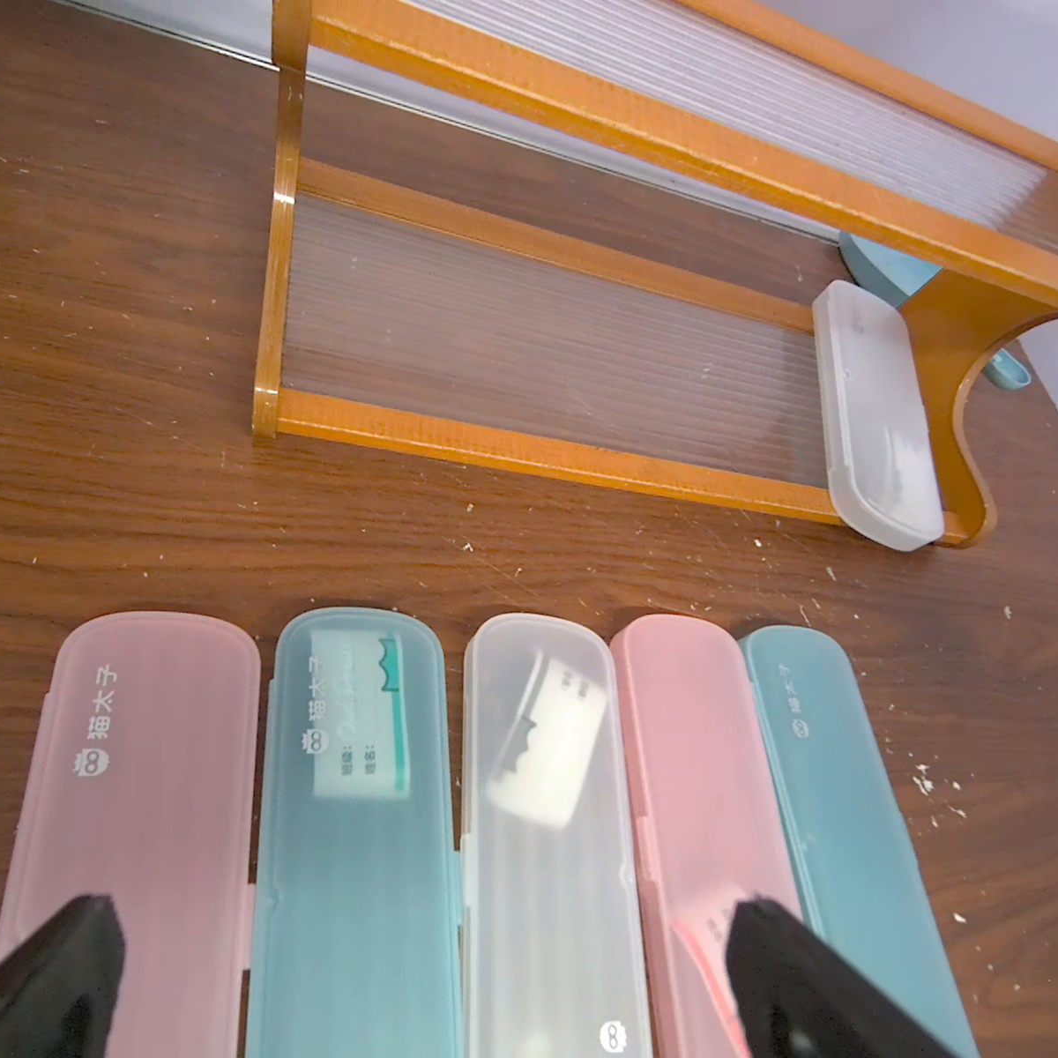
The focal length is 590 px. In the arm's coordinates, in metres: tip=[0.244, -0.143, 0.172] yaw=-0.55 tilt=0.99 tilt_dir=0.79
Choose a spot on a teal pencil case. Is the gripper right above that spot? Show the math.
Teal pencil case: at (356, 890)
Spot straight below the gripper: (314, 910)
Gap right in the image: about 0.015 m
Gap up in the image: about 0.006 m
Image right, in the arm's axes = (cos(yaw), sin(yaw)) = (cos(-0.55), sin(-0.55)) = (0.853, -0.523)
Image up, in the arm's axes = (-sin(yaw), cos(yaw)) = (0.523, 0.853)
Move = gap right * image right + gap up * image up = 0.015 * (0.853, -0.523) + 0.006 * (0.523, 0.853) = (0.016, -0.003) m
Goal = tip + move = (0.244, -0.143) + (0.016, -0.003) = (0.260, -0.146) m
Distance to move = sqrt(0.016^2 + (-0.003)^2) = 0.016 m
Lined up (within 0.02 m)? 0.016 < 0.02, so yes
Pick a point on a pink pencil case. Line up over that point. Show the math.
Pink pencil case: at (138, 791)
Spot straight below the gripper: (314, 910)
Gap right in the image: about -0.066 m
Gap up in the image: about 0.036 m
Image right, in the arm's axes = (cos(yaw), sin(yaw)) = (cos(-0.55), sin(-0.55)) = (0.853, -0.523)
Image up, in the arm's axes = (-sin(yaw), cos(yaw)) = (0.523, 0.853)
Move = gap right * image right + gap up * image up = -0.066 * (0.853, -0.523) + 0.036 * (0.523, 0.853) = (-0.037, 0.065) m
Goal = tip + move = (0.244, -0.143) + (-0.037, 0.065) = (0.207, -0.078) m
Distance to move = sqrt((-0.037)^2 + 0.065^2) = 0.075 m
Lined up before moving (within 0.02 m)? 0.075 >= 0.02, so no
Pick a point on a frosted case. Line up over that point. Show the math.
Frosted case: at (556, 979)
Spot straight below the gripper: (314, 910)
Gap right in the image: about 0.095 m
Gap up in the image: about -0.023 m
Image right, in the arm's axes = (cos(yaw), sin(yaw)) = (cos(-0.55), sin(-0.55)) = (0.853, -0.523)
Image up, in the arm's axes = (-sin(yaw), cos(yaw)) = (0.523, 0.853)
Move = gap right * image right + gap up * image up = 0.095 * (0.853, -0.523) + (-0.023) * (0.523, 0.853) = (0.069, -0.069) m
Goal = tip + move = (0.244, -0.143) + (0.069, -0.069) = (0.313, -0.212) m
Distance to move = sqrt(0.069^2 + (-0.069)^2) = 0.098 m
Lined up before moving (within 0.02 m)? 0.098 >= 0.02, so no
